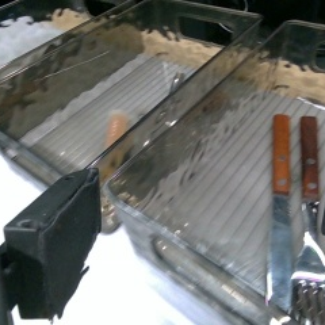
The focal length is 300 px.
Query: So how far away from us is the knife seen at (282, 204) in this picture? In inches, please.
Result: About 9.0 inches
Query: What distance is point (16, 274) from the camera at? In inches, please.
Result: About 2.5 inches
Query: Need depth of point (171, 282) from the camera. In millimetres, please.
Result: About 208 millimetres
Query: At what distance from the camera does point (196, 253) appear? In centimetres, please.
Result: About 13.8 centimetres
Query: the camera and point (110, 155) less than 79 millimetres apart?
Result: No
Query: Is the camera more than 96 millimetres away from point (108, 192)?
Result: Yes
